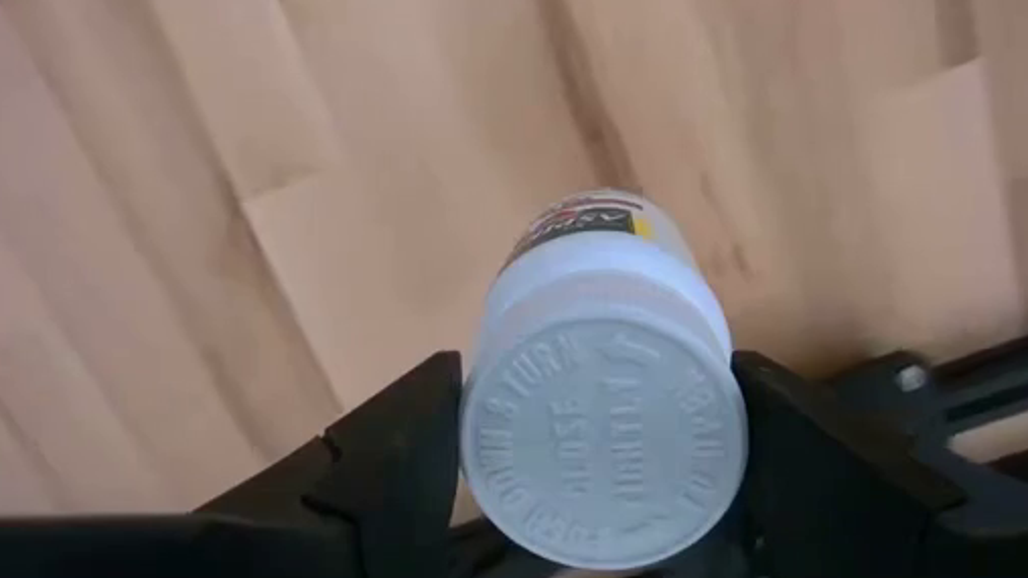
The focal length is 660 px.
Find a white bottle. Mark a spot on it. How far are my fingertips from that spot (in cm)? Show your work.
Where the fingertips would meet: pixel (602, 376), depth: about 10.9 cm
White bottle: pixel (601, 408), depth: about 9.1 cm
Forward = object depth - fingertip depth = 9.1 - 10.9 = -1.8 cm
Right of the fingertips: about -0.2 cm
Down from the fingertips: about 0.2 cm
Distance = sqrt(forward^2 + right^2 + down^2) = sqrt((-1.8)^2 + (-0.2)^2 + 0.2^2) = 1.8 cm
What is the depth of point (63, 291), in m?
0.26
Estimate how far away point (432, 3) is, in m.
0.23
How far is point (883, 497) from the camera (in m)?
0.07
